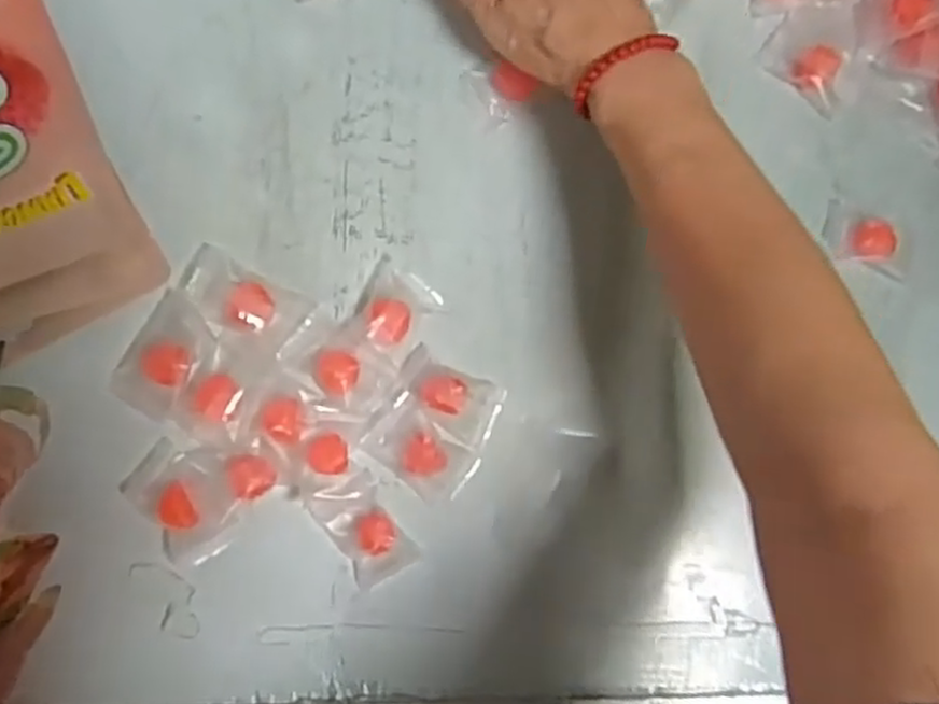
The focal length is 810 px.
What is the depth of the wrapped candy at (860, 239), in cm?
43.6
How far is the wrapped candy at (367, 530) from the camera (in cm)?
38.3
